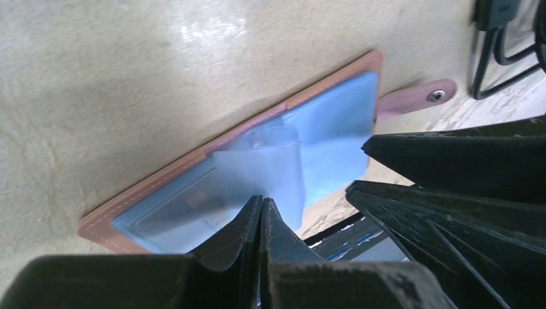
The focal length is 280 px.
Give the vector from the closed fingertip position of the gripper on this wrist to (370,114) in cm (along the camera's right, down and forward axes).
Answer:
(6.2, -4.9, 1.3)

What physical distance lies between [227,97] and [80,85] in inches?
1.93

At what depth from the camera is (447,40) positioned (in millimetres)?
170

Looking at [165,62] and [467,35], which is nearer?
[165,62]

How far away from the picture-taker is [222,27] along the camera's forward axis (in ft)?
0.30

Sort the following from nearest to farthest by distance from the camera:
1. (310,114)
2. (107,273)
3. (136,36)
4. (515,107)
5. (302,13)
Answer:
(107,273), (136,36), (302,13), (310,114), (515,107)

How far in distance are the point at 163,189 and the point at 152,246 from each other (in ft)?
0.11

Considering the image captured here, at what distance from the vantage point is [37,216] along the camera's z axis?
0.329ft

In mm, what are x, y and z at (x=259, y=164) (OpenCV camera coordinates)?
(-9, 4, 134)

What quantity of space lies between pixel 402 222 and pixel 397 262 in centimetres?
10.7

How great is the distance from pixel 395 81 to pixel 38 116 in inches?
6.79

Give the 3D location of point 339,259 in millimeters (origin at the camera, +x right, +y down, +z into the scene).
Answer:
(79, 130, 349)

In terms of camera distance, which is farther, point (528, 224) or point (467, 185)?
point (467, 185)

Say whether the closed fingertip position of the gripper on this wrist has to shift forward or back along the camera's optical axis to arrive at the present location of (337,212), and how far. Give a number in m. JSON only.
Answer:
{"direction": "forward", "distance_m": 0.119}

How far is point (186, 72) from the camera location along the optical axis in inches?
3.76

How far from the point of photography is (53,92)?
3.08 inches

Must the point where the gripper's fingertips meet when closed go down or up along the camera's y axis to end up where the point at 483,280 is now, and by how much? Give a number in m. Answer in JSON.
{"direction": "down", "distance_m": 0.028}

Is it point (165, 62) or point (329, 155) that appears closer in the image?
point (165, 62)

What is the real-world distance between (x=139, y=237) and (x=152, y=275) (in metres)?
0.11

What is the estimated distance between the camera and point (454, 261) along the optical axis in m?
0.13

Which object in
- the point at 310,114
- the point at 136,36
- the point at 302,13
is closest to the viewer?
the point at 136,36

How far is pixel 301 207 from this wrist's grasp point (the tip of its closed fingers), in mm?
44

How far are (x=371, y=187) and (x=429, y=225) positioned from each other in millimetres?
29

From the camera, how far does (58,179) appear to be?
95mm

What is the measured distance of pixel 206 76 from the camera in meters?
0.10

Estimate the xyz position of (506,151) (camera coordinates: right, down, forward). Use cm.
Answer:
(10.3, -0.2, 12.2)

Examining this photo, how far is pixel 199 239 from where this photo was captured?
0.493ft
